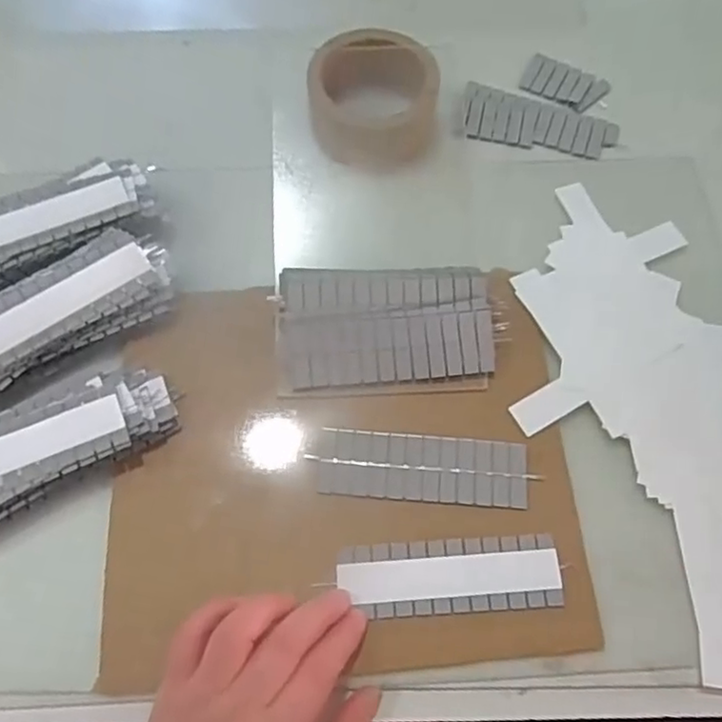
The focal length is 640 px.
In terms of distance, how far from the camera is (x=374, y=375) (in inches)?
16.05

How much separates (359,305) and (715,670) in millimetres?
287

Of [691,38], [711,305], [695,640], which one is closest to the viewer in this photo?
[695,640]

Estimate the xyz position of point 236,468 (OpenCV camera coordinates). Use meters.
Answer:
(-0.075, 0.064, 0.387)

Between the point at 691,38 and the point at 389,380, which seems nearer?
the point at 389,380

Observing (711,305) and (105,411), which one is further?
(711,305)

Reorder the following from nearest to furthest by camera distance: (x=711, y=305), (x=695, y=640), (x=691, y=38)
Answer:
(x=695, y=640) < (x=711, y=305) < (x=691, y=38)

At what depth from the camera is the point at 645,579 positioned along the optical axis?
0.371m

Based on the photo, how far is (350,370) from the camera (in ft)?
1.330

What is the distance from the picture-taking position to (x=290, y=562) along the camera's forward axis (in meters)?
0.369

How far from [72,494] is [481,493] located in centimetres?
24.0

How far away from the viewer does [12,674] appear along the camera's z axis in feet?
1.142

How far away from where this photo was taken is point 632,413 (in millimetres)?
401

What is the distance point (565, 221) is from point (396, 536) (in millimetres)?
256

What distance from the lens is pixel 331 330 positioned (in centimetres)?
40.4

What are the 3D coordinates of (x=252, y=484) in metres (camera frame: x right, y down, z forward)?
(-0.064, 0.073, 0.384)

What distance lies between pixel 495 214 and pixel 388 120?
0.105m

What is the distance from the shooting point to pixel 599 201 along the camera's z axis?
1.557 ft

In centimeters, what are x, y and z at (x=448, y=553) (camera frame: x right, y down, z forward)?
(5.0, 11.1, 37.0)

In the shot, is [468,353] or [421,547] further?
[468,353]

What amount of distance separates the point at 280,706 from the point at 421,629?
0.088m

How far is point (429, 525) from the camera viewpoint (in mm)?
375

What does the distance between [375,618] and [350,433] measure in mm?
106
